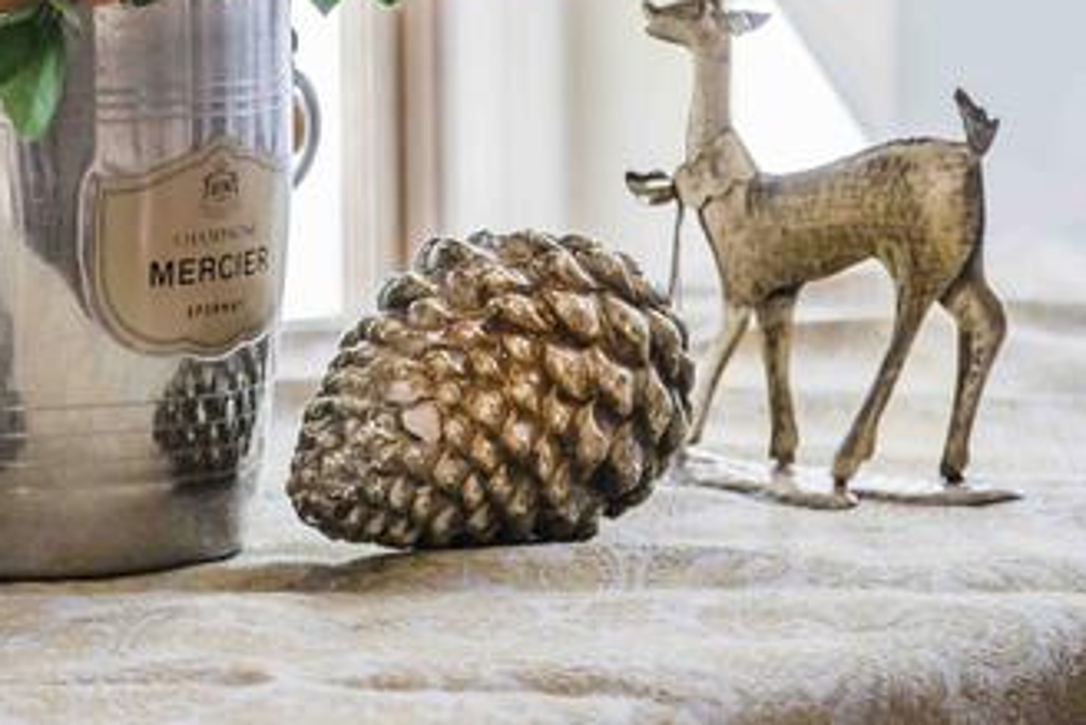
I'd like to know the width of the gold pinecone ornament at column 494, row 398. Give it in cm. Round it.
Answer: 11 centimetres
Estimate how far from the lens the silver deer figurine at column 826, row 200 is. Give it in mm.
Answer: 1763 millimetres
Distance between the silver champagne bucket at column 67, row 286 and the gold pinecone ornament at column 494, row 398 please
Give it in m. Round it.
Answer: 0.15 metres
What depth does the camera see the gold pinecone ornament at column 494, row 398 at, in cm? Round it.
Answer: 162 centimetres
